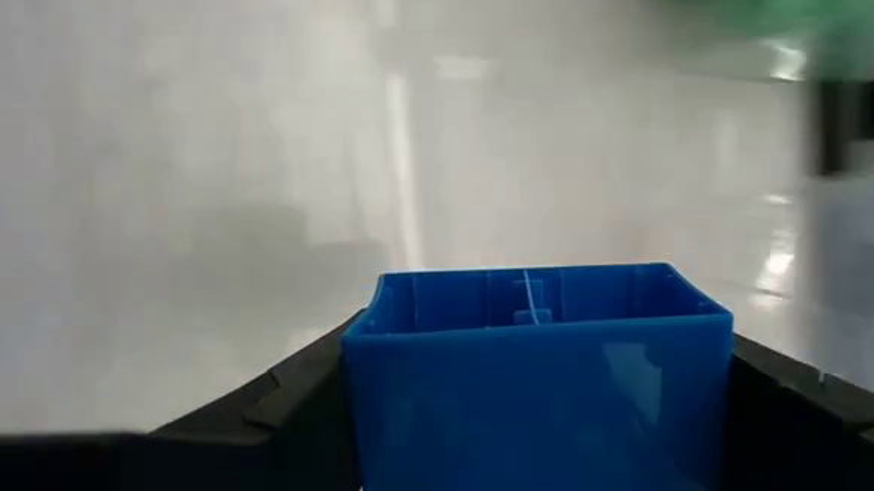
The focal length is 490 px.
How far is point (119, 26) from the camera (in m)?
0.192
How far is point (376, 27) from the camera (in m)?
0.231
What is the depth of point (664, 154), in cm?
30.0
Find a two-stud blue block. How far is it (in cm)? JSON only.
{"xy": [536, 374], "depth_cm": 7.9}
